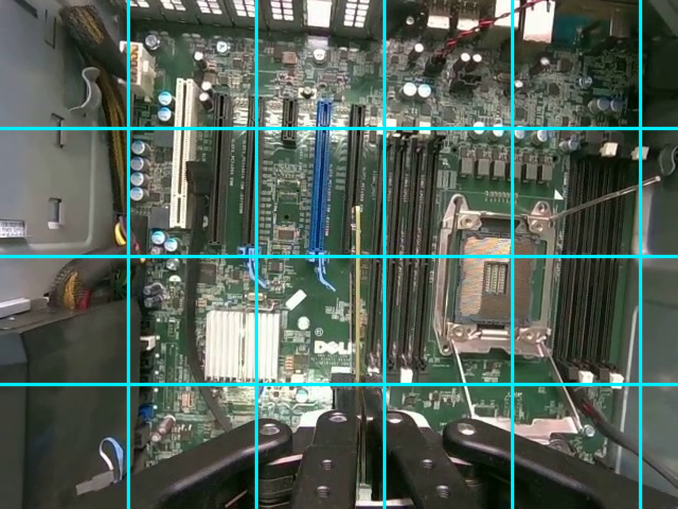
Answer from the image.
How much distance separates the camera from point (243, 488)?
Close to 3.7 inches.
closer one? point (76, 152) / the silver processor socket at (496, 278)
Looks like point (76, 152).
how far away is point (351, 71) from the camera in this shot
The depth is 10.1 inches.
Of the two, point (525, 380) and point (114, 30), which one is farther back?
Point (525, 380).
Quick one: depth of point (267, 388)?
Close to 10.4 inches.
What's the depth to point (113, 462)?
The camera is 6.7 inches from point (113, 462).
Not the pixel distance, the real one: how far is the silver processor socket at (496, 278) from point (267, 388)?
Approximately 6.4 inches.
